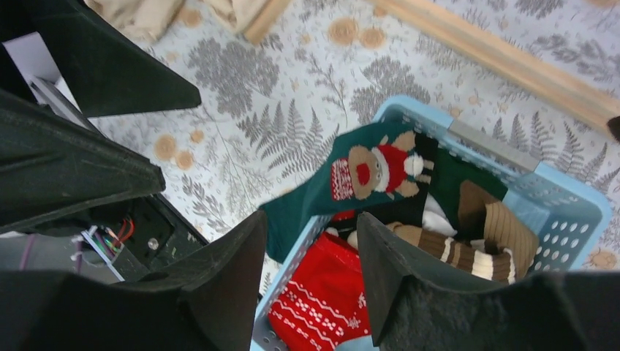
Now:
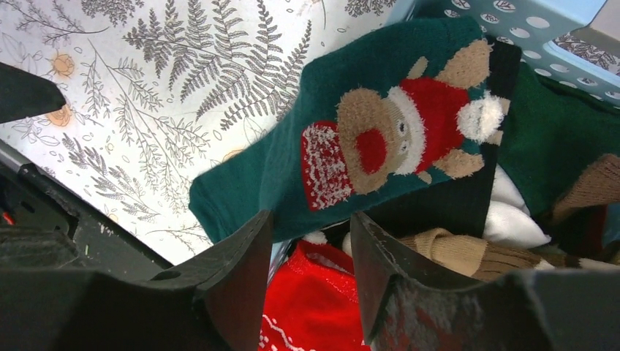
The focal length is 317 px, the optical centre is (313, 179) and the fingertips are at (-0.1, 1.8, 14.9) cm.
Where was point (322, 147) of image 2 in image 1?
[341, 169]
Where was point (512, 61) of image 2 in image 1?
[431, 144]
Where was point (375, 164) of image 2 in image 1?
[364, 181]
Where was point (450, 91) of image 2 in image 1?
[399, 151]
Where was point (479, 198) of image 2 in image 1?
[417, 208]
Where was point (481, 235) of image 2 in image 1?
[420, 226]
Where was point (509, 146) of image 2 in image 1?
[436, 186]
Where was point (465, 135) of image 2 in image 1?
[407, 173]
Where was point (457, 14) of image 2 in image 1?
[405, 123]
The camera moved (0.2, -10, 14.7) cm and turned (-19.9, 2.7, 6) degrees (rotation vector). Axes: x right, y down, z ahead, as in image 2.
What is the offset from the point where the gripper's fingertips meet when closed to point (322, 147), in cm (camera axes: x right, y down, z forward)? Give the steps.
Same point in image 1: (341, 169)
Lens distortion: small
Corrected for the turn = (341, 169) rotated by (19.9, -2.7, -6) degrees = (320, 51)
Disparity in y = 51 - 147 = -96 px
Pixels from centre = 51 - 179 = -128 px
Depth = (focal length * move down - pixels from centre * move ahead) / disparity = (317 * (-10) - (-128) * 14.7) / (-96) = (-3170 - (-1881.6)) / (-96) = -1288.4 / (-96) = 13.4 cm
Right of the camera = (x - centre x) * depth / focal length = (322 - 313) * 13.4 / 317 = 0.4 cm
Down from the camera = (y - centre y) * depth / focal length = (147 - 179) * 13.4 / 317 = -1.4 cm
From the fingertips = (right, down, depth) - fingertips = (0.4, -1.4, 13.4) - (-0.1, 1.8, 14.9) = (0.5, -3.2, -1.5) cm
Would the fingertips close on that exact spot? no
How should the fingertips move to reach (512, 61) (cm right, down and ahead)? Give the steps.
Same point in image 1: (431, 144)
Lens distortion: small
Corrected for the turn = (431, 144) rotated by (19.9, -2.7, -6) degrees = (416, 12)
Disparity in x = 416 - 512 = -96 px
Pixels from centre = 416 - 313 = 103 px
Depth = (focal length * move right - pixels from centre * move ahead) / disparity = (317 * 0.2 - 103 * 14.7) / (-96) = (63.4 - 1514.1) / (-96) = -1450.7 / (-96) = 15.1 cm
Right of the camera = (x - centre x) * depth / focal length = (512 - 313) * 15.1 / 317 = 9.5 cm
Down from the camera = (y - centre y) * depth / focal length = (61 - 179) * 15.1 / 317 = -5.6 cm
From the fingertips = (right, down, depth) - fingertips = (9.5, -5.6, 15.1) - (-0.1, 1.8, 14.9) = (9.6, -7.4, 0.2) cm
Would the fingertips close on that exact spot? no
